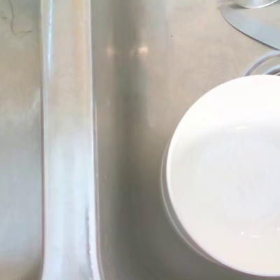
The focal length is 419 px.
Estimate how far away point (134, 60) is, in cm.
42.1
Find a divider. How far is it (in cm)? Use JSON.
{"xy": [67, 170], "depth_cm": 22.7}
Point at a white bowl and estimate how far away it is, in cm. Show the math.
Pixel: (260, 173)
Edges: (261, 75), (261, 276)
Size in pixels = 276 − 75 = 201 px
Physical size ≈ 15.1 cm
Depth = focal length × physical size / size in pixels = 419 × 15.1 / 201 = 31.5 cm
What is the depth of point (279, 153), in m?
0.340
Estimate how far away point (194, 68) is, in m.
0.422
